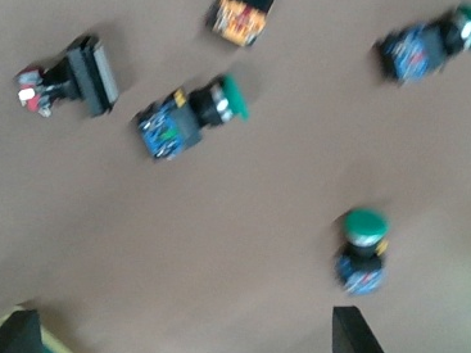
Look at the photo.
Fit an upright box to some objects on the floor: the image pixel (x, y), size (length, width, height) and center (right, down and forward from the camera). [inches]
1. small black object: [84, 72]; [2.5, 2.0, 1.3]; [-4.6, -2.6, 13.1] in

